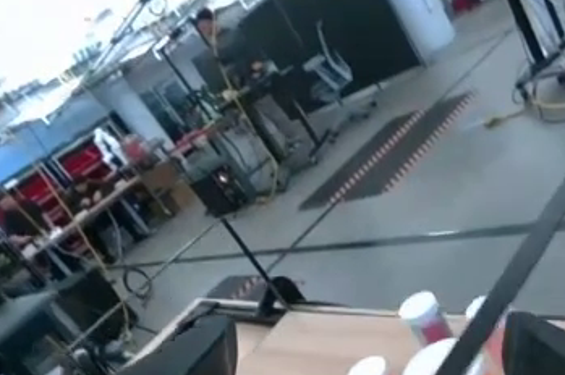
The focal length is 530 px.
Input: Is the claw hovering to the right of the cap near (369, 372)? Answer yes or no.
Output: no
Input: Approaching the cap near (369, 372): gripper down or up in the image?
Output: down
